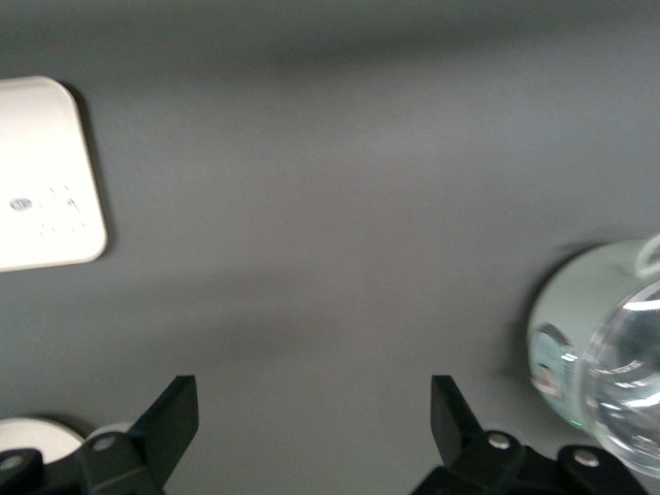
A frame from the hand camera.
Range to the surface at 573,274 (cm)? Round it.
47 cm
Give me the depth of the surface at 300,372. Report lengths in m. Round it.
0.55 m
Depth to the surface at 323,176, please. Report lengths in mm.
495 mm
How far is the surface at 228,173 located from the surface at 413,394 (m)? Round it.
0.39 m
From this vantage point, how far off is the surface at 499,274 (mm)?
522 mm
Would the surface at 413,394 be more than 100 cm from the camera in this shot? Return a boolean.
false
